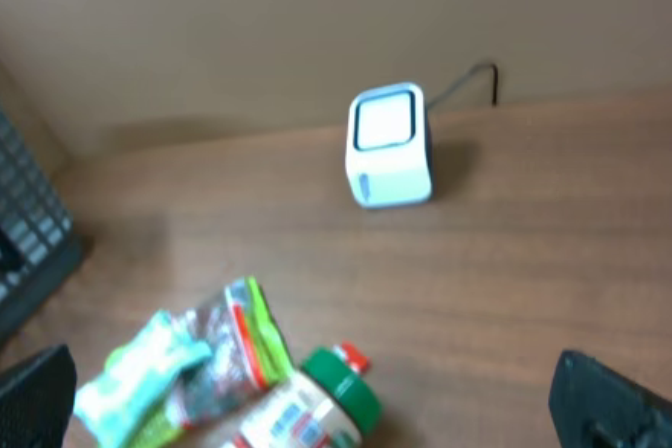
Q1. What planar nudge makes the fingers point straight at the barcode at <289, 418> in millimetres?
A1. left by 16; down by 199

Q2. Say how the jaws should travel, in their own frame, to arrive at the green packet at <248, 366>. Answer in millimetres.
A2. left by 57; down by 243; forward by 252

